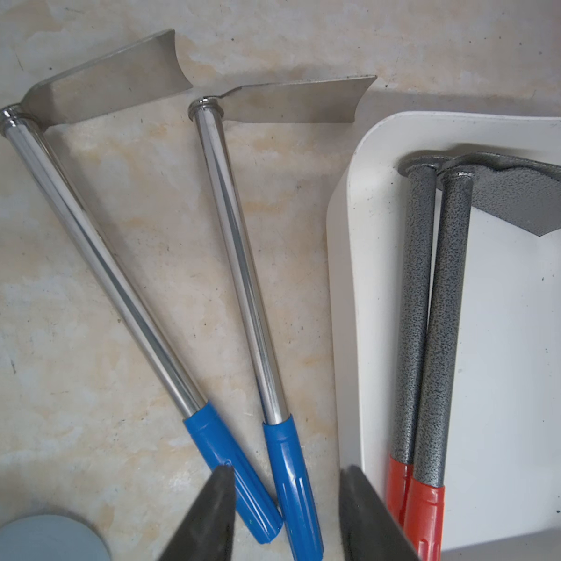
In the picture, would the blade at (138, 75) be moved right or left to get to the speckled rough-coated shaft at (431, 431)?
right
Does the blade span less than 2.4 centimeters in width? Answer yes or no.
No.
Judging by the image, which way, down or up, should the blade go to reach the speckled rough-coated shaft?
down
